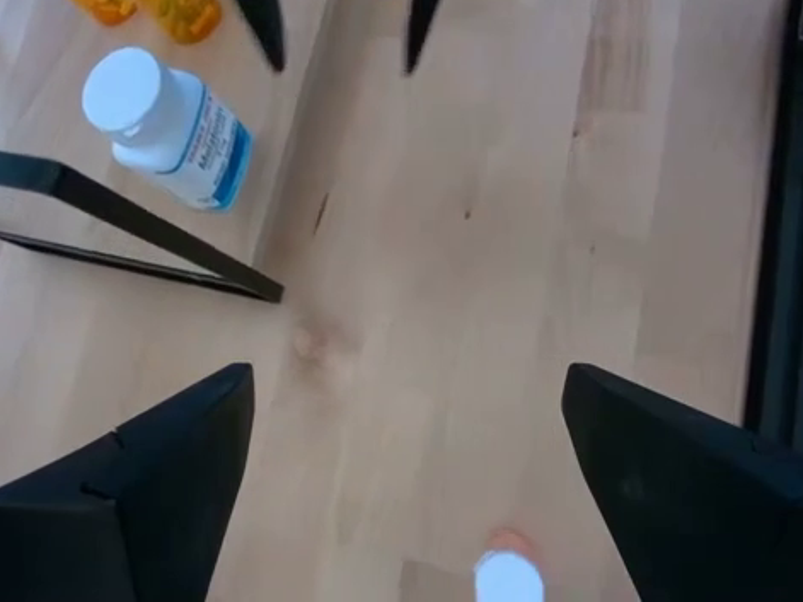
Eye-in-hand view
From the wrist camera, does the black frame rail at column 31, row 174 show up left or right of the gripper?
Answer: left
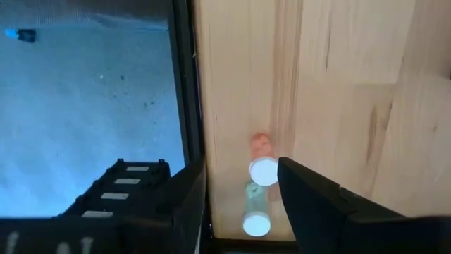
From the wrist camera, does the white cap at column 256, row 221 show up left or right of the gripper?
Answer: right
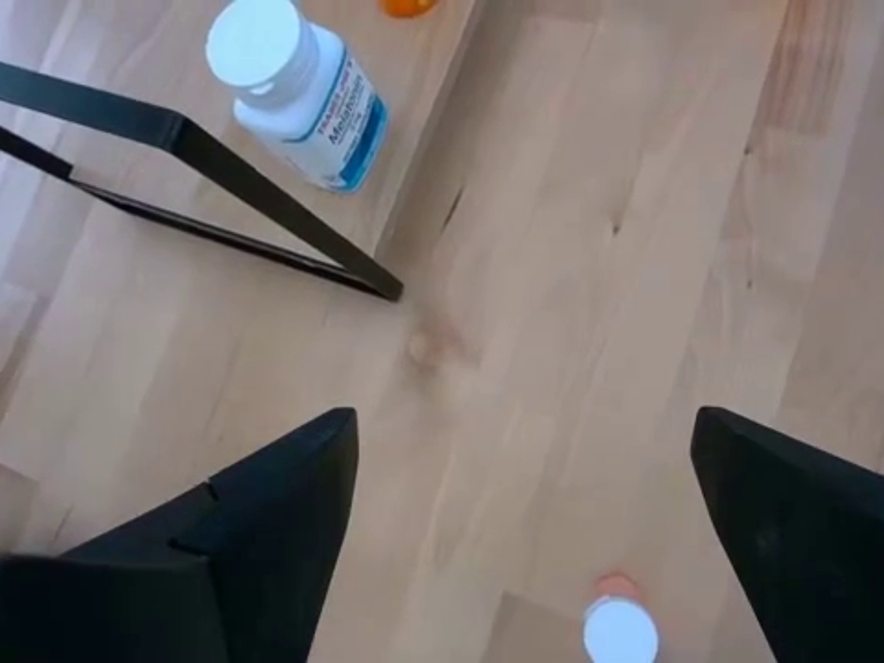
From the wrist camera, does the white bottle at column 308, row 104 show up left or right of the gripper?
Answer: left
